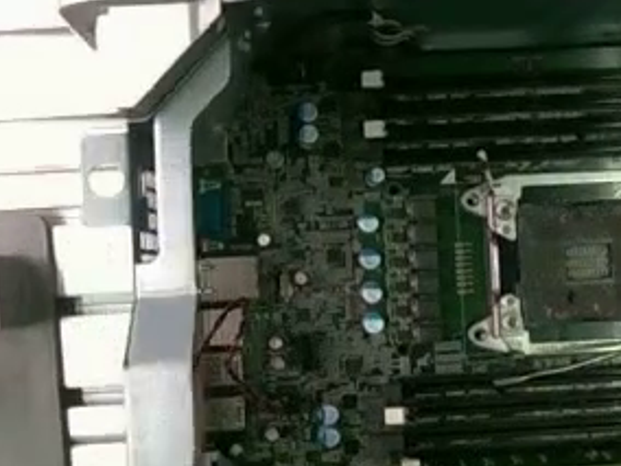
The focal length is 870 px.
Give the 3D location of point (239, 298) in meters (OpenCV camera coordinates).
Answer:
(-0.027, 0.025, 0.332)

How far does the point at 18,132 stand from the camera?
1.251 feet

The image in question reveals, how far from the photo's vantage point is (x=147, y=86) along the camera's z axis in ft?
0.706

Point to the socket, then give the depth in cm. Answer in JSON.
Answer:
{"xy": [578, 259], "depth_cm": 36.2}

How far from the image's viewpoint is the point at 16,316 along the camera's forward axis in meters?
0.356

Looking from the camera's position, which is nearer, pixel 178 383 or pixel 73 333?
pixel 178 383

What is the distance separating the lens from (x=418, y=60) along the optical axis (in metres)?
0.364

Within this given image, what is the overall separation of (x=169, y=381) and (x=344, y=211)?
168 millimetres

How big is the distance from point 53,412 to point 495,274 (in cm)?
19.7

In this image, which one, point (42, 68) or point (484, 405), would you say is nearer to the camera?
point (484, 405)

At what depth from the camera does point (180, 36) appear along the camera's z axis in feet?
0.706

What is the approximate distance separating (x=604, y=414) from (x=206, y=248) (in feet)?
0.586

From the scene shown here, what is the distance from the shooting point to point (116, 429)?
376 millimetres

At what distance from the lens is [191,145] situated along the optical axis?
0.229 meters

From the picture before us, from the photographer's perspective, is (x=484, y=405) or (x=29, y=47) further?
(x=29, y=47)

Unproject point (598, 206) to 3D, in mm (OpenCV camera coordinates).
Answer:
(120, -11, 362)

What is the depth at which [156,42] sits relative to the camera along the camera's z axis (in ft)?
0.706

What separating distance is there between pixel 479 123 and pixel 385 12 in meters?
0.077
